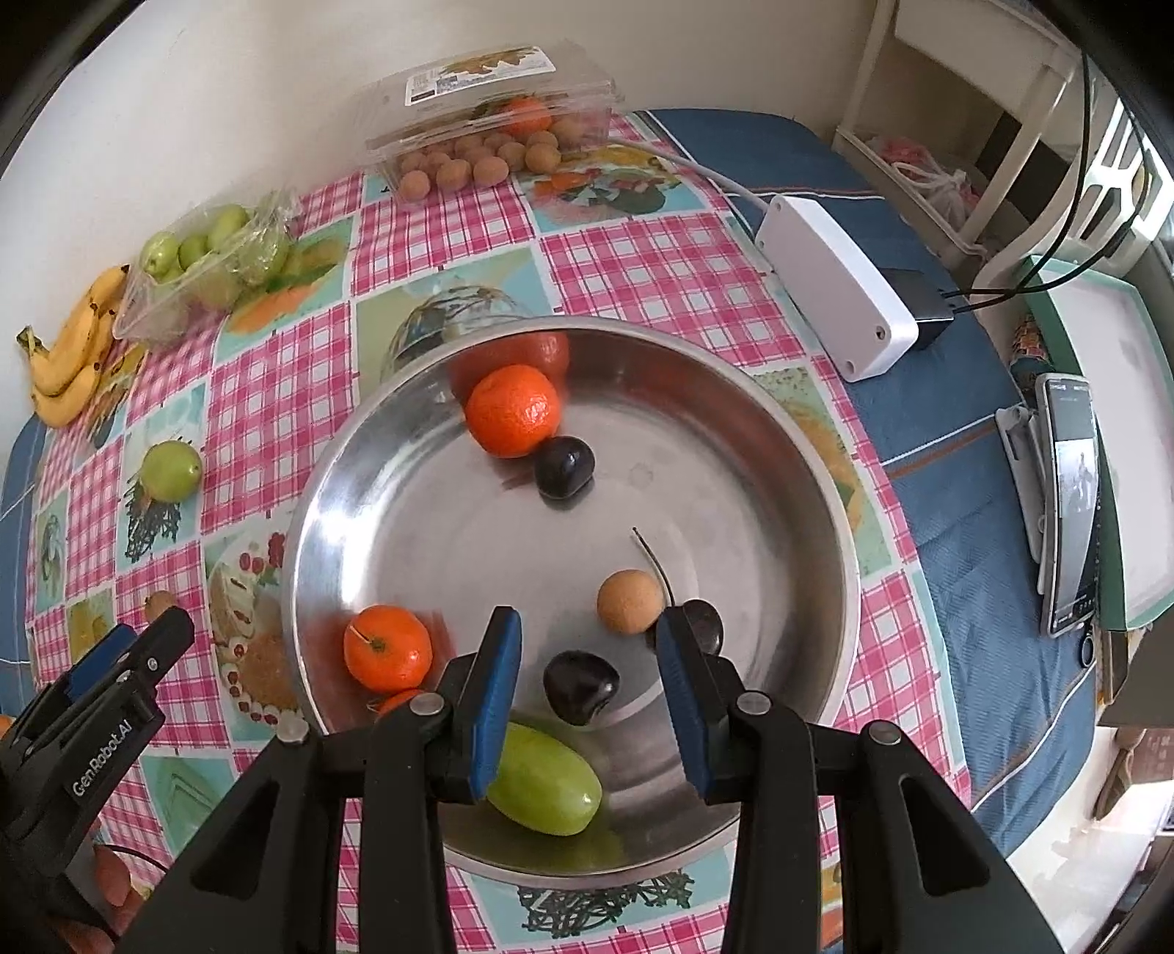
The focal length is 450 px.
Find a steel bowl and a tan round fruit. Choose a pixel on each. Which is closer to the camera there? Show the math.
Steel bowl: pixel (405, 514), depth ≈ 19.8 cm
Tan round fruit: pixel (629, 601), depth ≈ 16.6 cm
Compare the depths: 16.6 < 19.8
Closer to the camera: tan round fruit
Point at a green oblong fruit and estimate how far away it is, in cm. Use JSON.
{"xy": [548, 789], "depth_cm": 13.7}
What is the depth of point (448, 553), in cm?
19.5
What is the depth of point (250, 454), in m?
0.214
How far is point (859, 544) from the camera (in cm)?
19.0
